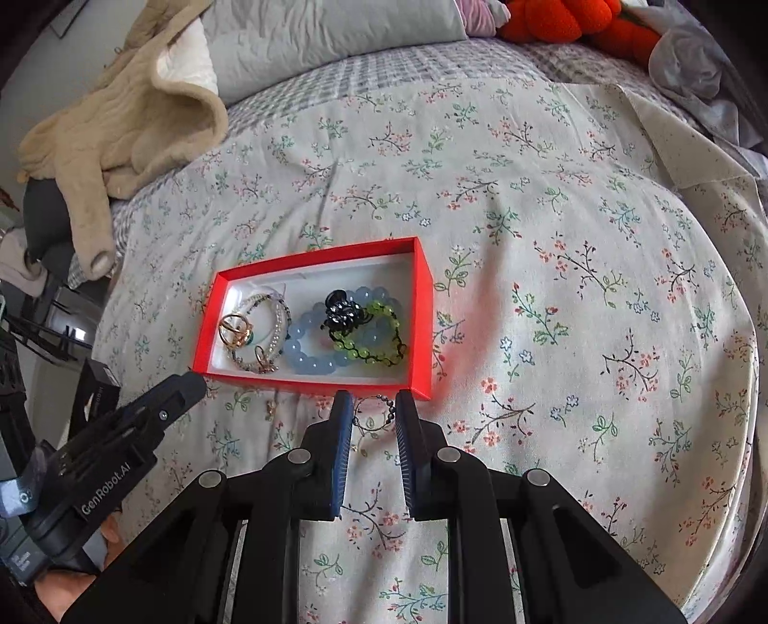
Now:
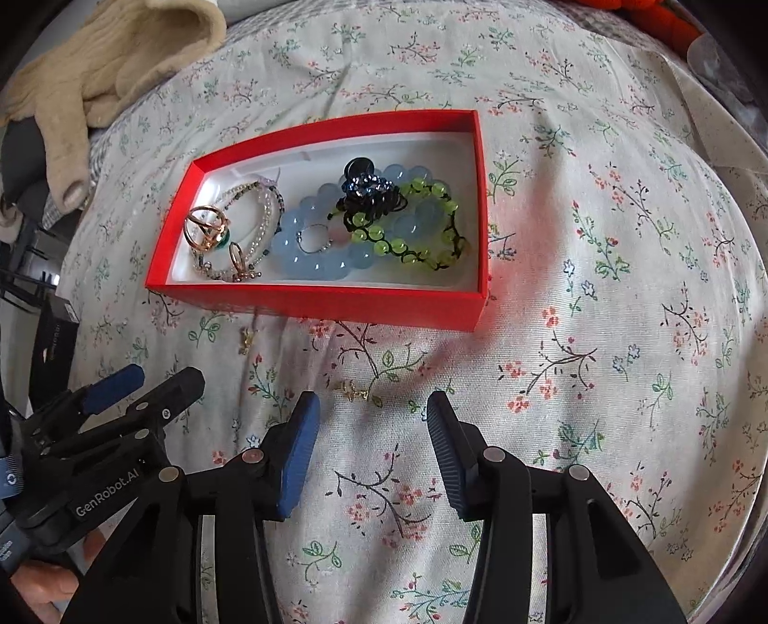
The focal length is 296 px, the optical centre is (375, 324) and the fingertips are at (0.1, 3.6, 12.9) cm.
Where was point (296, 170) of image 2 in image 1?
[297, 285]
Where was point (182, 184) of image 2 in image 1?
[212, 290]
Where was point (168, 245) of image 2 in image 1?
[207, 340]
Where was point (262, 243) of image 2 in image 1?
[277, 345]
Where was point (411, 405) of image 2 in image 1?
[386, 454]
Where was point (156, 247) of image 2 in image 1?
[198, 342]
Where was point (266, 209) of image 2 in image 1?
[278, 318]
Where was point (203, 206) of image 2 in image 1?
[231, 312]
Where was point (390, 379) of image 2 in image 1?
[372, 437]
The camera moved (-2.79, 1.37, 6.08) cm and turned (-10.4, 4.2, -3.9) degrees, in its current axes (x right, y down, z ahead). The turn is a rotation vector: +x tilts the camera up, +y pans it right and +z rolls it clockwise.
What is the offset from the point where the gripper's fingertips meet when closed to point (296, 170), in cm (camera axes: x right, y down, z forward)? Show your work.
In image 1: (297, 285)
Lens distortion: too large to triangulate
Depth by eye ≈ 14.3 cm
Right of the camera ≈ -4.4 cm
Down from the camera ≈ -8.5 cm
From the fingertips = (right, down, depth) − fingertips = (-4.4, -8.5, 14.3) − (0.1, 3.6, 12.9) = (-4.5, -12.1, 1.4) cm
Between the fingers? no
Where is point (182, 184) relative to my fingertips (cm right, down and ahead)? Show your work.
In image 1: (212, 290)
Lens distortion: too large to triangulate
Depth by eye ≈ 14.5 cm
Right of the camera ≈ -12.5 cm
Down from the camera ≈ -9.1 cm
From the fingertips = (right, down, depth) − fingertips = (-12.5, -9.1, 14.5) − (0.1, 3.6, 12.9) = (-12.6, -12.7, 1.6) cm
Between the fingers? no
